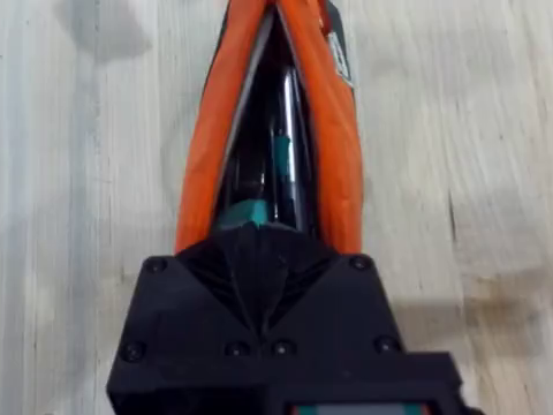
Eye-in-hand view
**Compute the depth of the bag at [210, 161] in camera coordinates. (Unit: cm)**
20.4

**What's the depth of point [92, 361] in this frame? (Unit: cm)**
26.9

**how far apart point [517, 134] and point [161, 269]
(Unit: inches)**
8.8

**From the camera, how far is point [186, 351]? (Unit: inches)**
4.8

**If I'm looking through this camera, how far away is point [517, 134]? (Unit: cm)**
26.0

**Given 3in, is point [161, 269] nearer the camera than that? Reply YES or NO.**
NO

